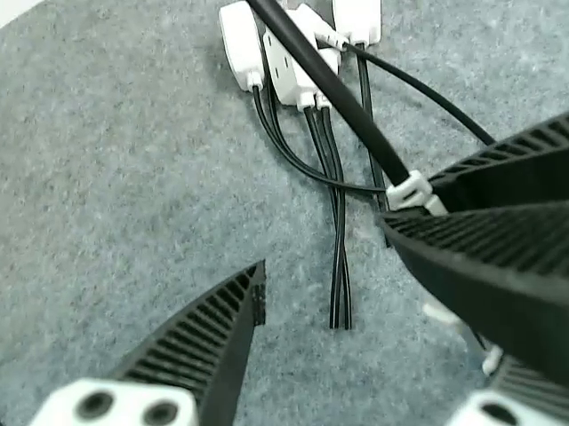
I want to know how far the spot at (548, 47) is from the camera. Close to 227 mm.
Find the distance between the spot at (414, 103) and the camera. Maybe 235 mm.
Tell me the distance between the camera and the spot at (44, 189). Maybe 280 mm.
